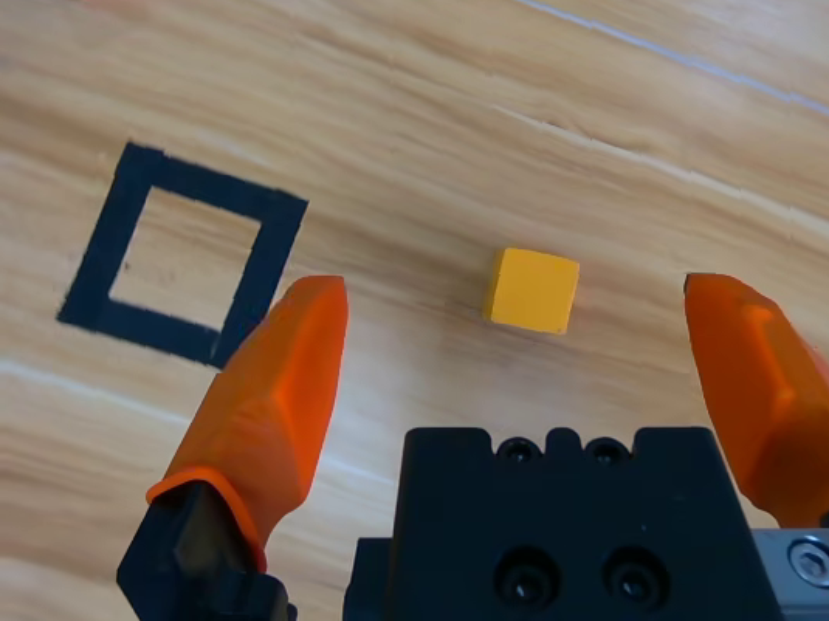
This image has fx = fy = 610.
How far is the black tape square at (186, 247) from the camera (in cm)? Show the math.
True size ≈ 10.0 cm
Edge pixels: (150, 346), (215, 172)
Size in pixels = sqrt((215 - 150)^2 + (346 - 172)^2) = 186 px
Distance = focal length * true size / size in pixels = 610 * 10.0 / 186 = 32.8 cm
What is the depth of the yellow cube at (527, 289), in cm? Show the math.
True size ≈ 4.2 cm
Edge pixels: (492, 282), (572, 299)
Size in pixels = sqrt((572 - 492)^2 + (299 - 282)^2) = 82 px
Distance = focal length * true size / size in pixels = 610 * 4.2 / 82 = 31.2 cm
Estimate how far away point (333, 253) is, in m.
0.335
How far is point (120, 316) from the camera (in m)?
0.321
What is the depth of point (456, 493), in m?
0.074
